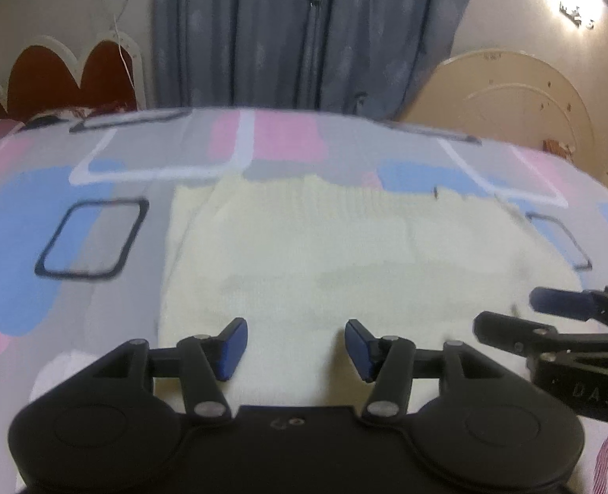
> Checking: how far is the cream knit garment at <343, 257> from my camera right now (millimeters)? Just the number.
219
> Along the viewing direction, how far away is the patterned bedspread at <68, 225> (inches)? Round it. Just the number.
9
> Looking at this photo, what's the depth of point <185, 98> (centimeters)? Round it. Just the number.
110
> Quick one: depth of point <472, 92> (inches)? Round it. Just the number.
46
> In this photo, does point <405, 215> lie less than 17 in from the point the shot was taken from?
yes
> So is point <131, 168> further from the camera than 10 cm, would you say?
yes
